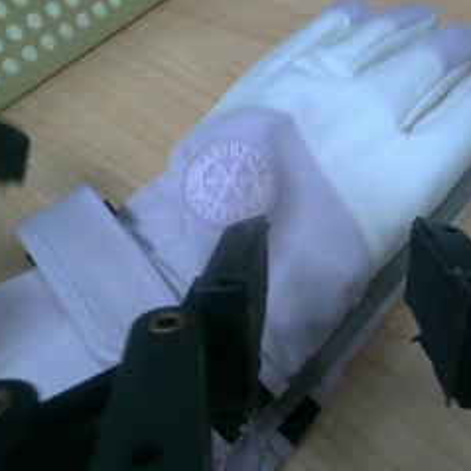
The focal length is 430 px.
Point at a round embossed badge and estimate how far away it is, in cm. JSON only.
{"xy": [229, 186], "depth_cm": 13.1}
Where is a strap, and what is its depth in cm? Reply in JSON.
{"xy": [91, 261], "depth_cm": 12.6}
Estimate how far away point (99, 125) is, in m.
0.27
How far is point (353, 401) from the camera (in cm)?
16.7
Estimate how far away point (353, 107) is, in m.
0.16
